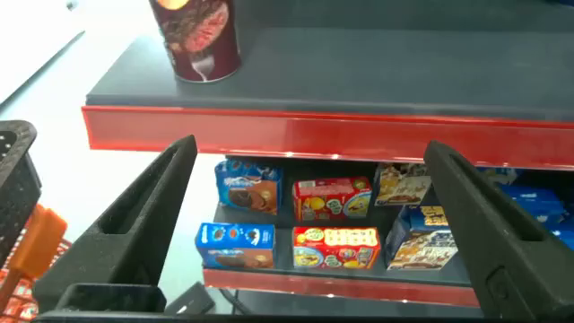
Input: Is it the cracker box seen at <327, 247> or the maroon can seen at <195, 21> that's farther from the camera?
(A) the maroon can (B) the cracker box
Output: B
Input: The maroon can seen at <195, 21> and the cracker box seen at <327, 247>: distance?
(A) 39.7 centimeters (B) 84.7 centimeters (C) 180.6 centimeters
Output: A
